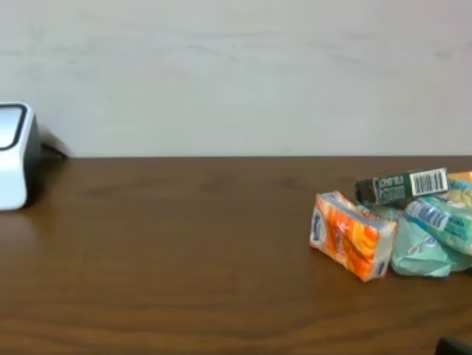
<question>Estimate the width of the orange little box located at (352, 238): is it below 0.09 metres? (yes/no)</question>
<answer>Yes</answer>
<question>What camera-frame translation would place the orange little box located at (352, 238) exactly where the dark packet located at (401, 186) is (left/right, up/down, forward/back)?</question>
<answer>Right 0.051 metres, up 0.044 metres and forward 0.023 metres</answer>
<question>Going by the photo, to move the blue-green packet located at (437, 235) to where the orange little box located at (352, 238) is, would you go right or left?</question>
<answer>Left</answer>
